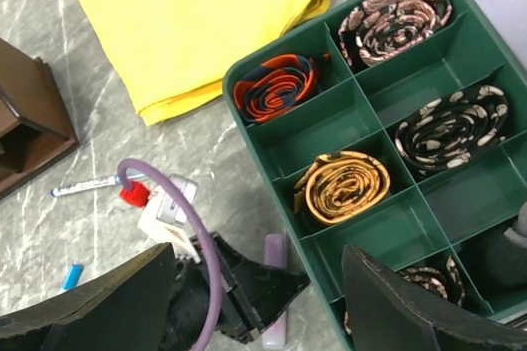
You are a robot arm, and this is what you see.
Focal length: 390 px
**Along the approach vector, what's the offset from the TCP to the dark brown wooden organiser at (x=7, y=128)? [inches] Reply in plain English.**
Counting only the direction the gripper points, the dark brown wooden organiser is ahead of the jaw tips by 10.0in.

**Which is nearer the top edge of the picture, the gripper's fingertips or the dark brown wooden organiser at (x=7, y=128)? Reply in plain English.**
The dark brown wooden organiser at (x=7, y=128) is nearer the top of the picture than the gripper's fingertips.

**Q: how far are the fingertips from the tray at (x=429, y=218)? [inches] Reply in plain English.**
The straight-line distance between the gripper tips and the tray is 10.3in.

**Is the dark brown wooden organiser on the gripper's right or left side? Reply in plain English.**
For alignment with the dark brown wooden organiser, the direction of travel is left.

